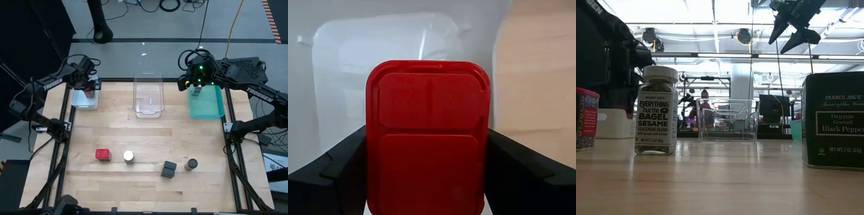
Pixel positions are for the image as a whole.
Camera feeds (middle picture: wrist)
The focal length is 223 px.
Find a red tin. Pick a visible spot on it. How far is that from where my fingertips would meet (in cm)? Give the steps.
Where the fingertips would meet: pixel (420, 138), depth: about 11.0 cm
Red tin: pixel (426, 138), depth: about 8.1 cm
Forward = object depth - fingertip depth = 8.1 - 11.0 = -2.9 cm
Right of the fingertips: about 0.0 cm
Down from the fingertips: about -0.5 cm
Total distance = sqrt(forward^2 + right^2 + down^2) = sqrt((-2.9)^2 + 0.0^2 + (-0.5)^2) = 2.9 cm
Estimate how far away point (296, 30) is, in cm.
15.4
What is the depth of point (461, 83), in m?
0.08
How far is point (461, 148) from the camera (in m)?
0.08
